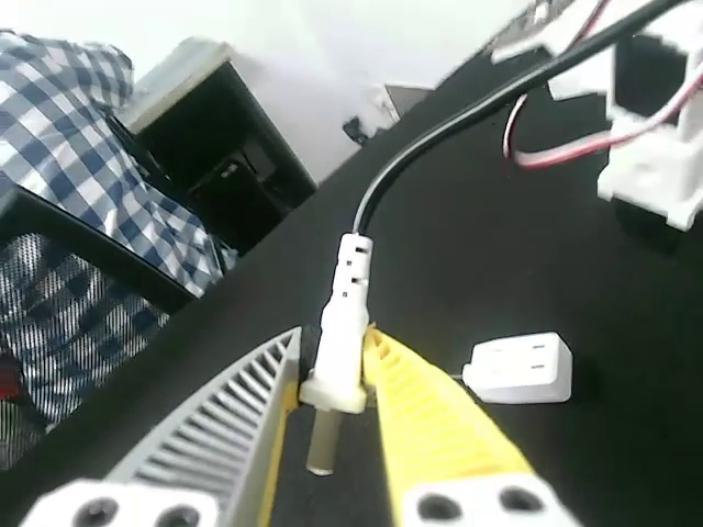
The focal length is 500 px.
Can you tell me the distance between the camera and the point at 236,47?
1.500 meters

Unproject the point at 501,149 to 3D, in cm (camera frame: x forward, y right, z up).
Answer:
(41.0, 13.3, 8.8)

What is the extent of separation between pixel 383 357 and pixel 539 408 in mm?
180

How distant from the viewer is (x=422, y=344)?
0.320 m

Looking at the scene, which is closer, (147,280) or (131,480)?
(131,480)

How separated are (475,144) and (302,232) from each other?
0.176m

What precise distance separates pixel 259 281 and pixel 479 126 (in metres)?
0.243

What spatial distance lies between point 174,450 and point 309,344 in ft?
0.131

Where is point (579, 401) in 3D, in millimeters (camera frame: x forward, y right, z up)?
(250, 120, -72)

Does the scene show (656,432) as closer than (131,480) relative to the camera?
No

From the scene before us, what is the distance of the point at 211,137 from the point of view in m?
1.503

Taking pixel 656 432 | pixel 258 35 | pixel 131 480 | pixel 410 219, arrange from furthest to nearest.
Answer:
1. pixel 258 35
2. pixel 410 219
3. pixel 656 432
4. pixel 131 480

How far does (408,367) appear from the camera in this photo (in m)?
0.108

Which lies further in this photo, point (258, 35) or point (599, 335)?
point (258, 35)

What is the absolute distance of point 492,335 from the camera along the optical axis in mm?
299

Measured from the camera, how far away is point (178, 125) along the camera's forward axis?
1.438 m

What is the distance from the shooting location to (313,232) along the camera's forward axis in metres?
0.470

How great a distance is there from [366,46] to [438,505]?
1.191 meters

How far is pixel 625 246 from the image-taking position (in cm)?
29.5

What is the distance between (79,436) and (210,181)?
1167mm

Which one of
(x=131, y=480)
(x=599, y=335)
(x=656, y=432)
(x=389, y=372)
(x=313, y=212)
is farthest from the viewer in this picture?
(x=313, y=212)

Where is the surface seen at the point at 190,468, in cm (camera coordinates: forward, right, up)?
(8.0, -2.4, -3.4)

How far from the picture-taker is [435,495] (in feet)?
0.245
